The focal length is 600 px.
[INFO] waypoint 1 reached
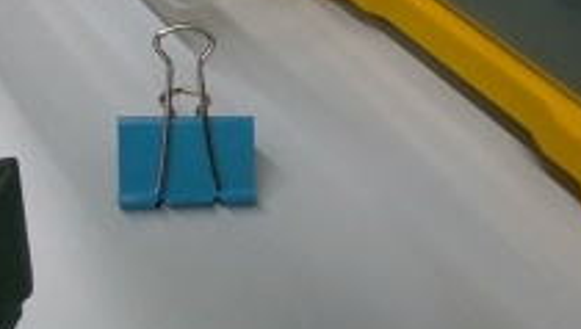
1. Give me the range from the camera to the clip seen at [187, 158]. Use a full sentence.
From the viewpoint of this photo, the clip seen at [187, 158] is 7.3 inches away.
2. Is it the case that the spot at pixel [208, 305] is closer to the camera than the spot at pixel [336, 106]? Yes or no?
yes
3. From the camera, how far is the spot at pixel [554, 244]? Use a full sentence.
The spot at pixel [554, 244] lies at roughly 7.8 inches from the camera.
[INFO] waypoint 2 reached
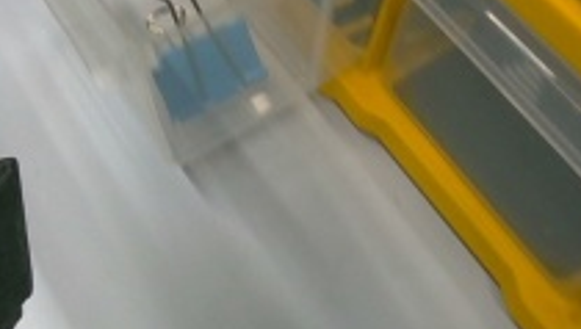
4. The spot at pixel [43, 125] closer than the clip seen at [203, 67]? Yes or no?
no
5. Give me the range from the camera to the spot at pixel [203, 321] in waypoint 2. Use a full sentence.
Looking through the camera, the spot at pixel [203, 321] in waypoint 2 is about 8.9 inches away.
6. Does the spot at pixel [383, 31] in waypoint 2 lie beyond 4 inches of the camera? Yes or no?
yes
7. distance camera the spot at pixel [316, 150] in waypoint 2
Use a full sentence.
The depth of the spot at pixel [316, 150] in waypoint 2 is 10.4 inches.
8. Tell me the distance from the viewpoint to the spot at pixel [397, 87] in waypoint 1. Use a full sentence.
The scene depth at the spot at pixel [397, 87] in waypoint 1 is 9.4 inches.
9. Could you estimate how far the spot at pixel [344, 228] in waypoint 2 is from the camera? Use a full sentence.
The camera sees the spot at pixel [344, 228] in waypoint 2 at a depth of 9.8 inches.
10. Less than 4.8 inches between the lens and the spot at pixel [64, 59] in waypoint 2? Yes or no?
no
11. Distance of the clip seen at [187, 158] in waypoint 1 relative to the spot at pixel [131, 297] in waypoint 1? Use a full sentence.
The clip seen at [187, 158] in waypoint 1 lies at a distance from the spot at pixel [131, 297] in waypoint 1 of about 1.8 inches.
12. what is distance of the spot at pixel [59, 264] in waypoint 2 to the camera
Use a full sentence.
The scene depth at the spot at pixel [59, 264] in waypoint 2 is 9.1 inches.
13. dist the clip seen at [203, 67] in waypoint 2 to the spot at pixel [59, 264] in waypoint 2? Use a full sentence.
The distance from the clip seen at [203, 67] in waypoint 2 to the spot at pixel [59, 264] in waypoint 2 is 4.1 inches.
